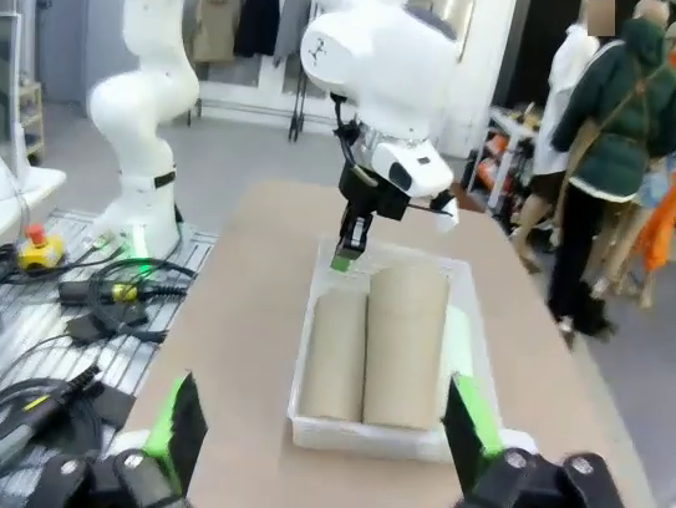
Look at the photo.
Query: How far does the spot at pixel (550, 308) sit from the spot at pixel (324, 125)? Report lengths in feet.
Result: 9
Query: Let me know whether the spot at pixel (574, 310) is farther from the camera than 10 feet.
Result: no
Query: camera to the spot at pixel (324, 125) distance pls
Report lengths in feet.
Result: 13
